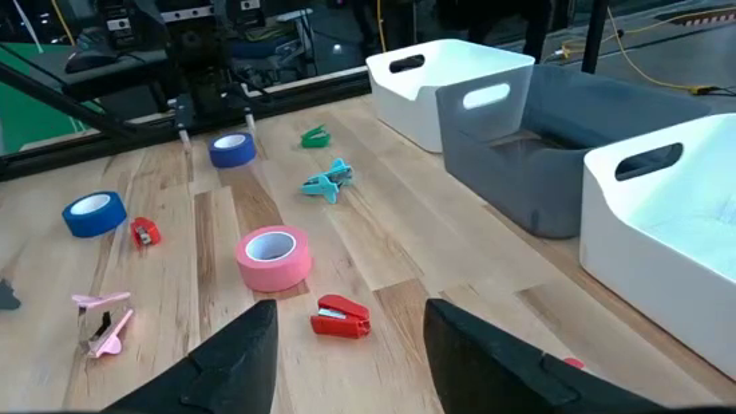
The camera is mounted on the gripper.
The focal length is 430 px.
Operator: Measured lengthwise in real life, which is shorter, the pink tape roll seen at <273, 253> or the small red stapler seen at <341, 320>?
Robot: small red stapler
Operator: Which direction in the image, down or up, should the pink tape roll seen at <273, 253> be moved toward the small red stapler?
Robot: down
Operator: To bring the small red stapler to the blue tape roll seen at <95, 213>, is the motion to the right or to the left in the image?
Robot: left
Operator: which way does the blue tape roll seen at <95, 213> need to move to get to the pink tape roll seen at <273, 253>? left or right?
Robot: right
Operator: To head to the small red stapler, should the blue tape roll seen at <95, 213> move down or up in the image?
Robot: down
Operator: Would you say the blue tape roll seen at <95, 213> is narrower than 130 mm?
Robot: yes
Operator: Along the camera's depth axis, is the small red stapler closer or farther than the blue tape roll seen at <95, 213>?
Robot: closer
